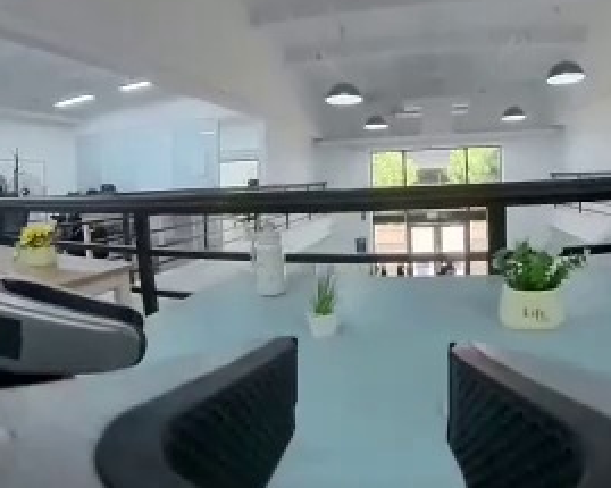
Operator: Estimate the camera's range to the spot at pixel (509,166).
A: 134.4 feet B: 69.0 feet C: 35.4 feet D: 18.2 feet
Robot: D
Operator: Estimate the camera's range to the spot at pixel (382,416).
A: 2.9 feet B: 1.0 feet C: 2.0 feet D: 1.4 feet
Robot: D
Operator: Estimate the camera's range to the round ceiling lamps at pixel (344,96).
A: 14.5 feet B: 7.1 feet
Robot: A
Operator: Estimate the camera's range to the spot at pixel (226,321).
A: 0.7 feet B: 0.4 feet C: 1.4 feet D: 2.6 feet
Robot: D
